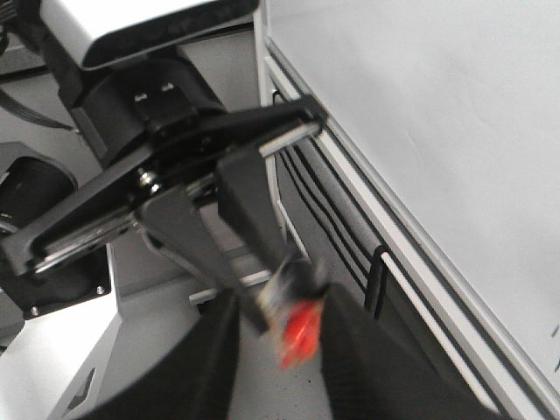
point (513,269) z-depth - 31.2cm
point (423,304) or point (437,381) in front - point (437,381)
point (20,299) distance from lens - 43.4cm
